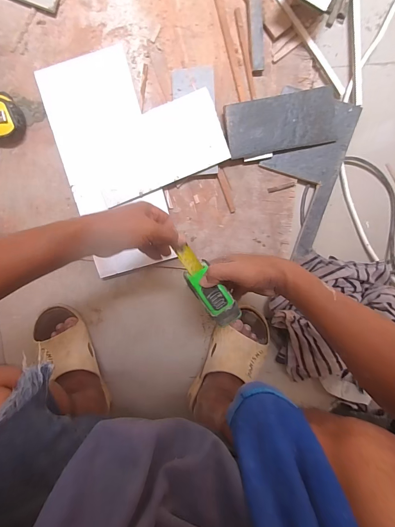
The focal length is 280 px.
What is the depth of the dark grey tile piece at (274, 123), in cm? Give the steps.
Endpoints: (226, 134), (335, 113)
Real size ≈ 20.4 cm
Apparent size = √((335 - 226)² + (134 - 113)²) = 111 px
Distance from the camera = focal length · real size / apparent size = 280 · 20.4 / 111 = 51.5 cm
